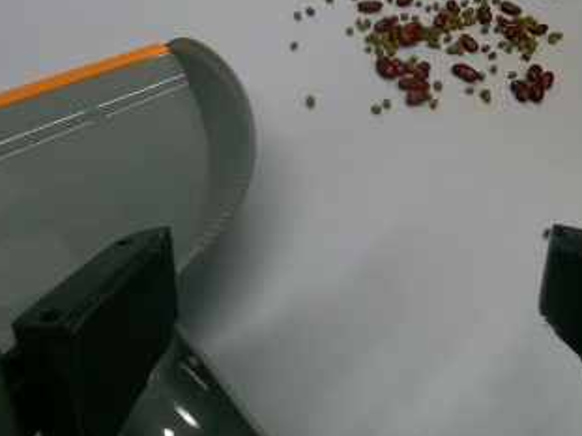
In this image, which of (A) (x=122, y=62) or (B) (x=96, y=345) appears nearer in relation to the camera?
(B) (x=96, y=345)

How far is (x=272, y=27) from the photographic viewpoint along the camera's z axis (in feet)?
0.808

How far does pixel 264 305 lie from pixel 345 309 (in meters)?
0.029

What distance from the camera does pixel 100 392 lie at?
0.210 ft

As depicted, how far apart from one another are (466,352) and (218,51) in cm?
19.7

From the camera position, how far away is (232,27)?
24.4 cm

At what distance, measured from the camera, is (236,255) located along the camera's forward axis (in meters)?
0.158

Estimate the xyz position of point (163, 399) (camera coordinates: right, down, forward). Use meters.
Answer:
(-0.036, 0.052, 0.117)

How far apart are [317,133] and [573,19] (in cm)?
22.4

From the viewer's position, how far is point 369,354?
0.138m

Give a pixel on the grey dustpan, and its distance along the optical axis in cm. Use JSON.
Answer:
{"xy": [60, 182], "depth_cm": 17.3}

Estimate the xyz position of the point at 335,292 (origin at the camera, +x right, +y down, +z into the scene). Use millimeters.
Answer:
(17, 28, 151)

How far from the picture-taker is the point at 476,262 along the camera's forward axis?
6.28 inches

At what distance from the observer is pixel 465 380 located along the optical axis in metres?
0.133

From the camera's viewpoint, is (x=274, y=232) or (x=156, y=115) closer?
(x=274, y=232)

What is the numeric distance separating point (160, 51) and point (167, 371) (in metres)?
0.165

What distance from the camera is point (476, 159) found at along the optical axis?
191mm

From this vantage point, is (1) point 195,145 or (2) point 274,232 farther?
(1) point 195,145
